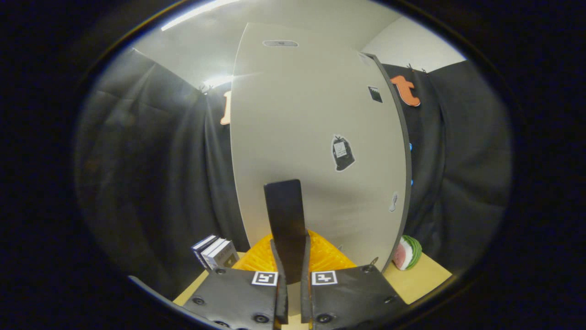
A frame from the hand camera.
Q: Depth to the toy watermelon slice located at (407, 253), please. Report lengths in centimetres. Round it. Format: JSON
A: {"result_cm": 41}
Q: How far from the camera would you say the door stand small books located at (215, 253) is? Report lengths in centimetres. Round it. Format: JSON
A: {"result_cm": 39}
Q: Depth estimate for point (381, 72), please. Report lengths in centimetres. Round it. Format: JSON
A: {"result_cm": 25}
